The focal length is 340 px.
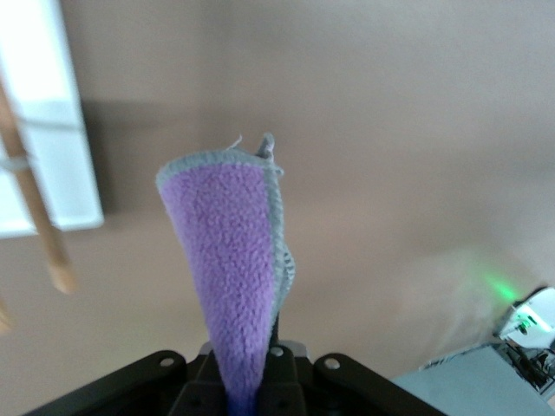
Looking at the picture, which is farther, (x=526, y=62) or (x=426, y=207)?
(x=426, y=207)

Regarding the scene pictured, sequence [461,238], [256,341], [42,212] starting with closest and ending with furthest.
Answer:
[256,341]
[42,212]
[461,238]

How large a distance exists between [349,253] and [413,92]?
0.264m

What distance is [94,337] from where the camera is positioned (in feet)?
1.501

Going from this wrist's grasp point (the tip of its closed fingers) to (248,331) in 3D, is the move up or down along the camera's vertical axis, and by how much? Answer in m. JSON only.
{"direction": "up", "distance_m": 0.018}

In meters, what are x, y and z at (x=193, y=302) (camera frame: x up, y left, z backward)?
(-0.132, 0.126, -0.489)

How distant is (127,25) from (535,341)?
1.251 meters

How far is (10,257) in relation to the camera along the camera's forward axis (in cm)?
35.3

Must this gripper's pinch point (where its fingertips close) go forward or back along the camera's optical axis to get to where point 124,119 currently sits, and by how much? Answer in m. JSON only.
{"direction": "forward", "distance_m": 0.155}

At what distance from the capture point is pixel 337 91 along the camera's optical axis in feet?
1.266

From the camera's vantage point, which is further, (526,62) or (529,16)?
(526,62)

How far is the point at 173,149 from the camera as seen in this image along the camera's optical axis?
353 millimetres

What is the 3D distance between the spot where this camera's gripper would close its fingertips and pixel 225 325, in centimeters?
4.8

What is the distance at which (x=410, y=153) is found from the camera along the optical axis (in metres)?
0.482

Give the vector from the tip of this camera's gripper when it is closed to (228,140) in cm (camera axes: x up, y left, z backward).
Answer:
(14.0, 4.7, -20.6)

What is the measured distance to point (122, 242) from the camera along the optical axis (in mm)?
392

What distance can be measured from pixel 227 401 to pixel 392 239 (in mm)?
533

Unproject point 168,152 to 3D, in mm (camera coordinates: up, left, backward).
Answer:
(62, 118, -354)

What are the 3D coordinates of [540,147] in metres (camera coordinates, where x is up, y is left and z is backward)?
(0.113, -0.459, -0.587)

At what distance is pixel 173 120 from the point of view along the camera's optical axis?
0.337 meters

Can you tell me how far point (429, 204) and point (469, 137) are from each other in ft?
0.400

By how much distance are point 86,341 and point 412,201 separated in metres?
0.524

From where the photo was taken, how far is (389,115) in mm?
432

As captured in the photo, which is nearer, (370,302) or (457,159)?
(457,159)

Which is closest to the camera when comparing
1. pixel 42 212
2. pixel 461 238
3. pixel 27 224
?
pixel 42 212

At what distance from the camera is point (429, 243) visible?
62.8 centimetres

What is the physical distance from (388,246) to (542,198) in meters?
0.379
